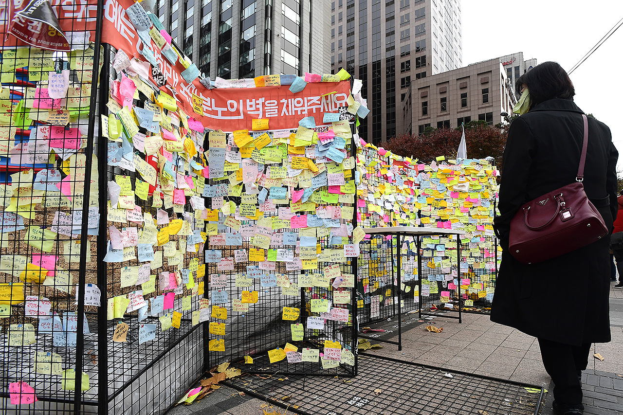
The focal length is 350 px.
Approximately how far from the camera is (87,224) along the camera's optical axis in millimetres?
1918

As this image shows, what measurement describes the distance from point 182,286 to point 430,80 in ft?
169

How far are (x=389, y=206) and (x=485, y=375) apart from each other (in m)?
2.85

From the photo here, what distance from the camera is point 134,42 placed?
2.34 meters

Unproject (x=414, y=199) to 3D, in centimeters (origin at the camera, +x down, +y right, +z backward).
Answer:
(-14, 180, -617)

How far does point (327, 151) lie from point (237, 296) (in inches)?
64.9

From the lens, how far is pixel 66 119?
6.75ft

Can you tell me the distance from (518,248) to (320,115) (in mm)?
2011

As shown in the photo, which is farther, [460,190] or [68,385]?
[460,190]

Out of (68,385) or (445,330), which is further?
(445,330)

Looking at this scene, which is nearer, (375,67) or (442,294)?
(442,294)

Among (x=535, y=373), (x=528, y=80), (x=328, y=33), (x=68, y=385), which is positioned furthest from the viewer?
(x=328, y=33)

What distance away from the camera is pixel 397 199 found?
5.80 m

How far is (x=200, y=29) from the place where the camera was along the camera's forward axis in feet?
106

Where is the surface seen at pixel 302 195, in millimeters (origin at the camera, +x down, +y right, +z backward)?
(-108, -83, -3275)

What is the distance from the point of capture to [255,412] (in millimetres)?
2562

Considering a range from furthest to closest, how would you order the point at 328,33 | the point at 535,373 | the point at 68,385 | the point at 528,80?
1. the point at 328,33
2. the point at 535,373
3. the point at 528,80
4. the point at 68,385

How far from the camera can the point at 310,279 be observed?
128 inches

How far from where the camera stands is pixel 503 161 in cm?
253

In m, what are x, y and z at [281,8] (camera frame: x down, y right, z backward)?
(-15.57, -2.37, -27.67)

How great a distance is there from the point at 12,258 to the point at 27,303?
0.90 ft

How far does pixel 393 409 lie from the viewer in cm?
256

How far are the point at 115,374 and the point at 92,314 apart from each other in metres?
0.49
